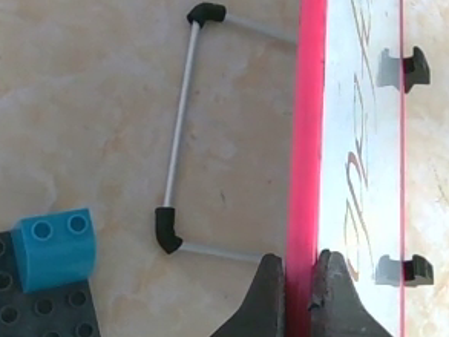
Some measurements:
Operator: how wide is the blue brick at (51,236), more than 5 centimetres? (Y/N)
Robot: N
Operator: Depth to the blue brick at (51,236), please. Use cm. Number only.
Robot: 29.7
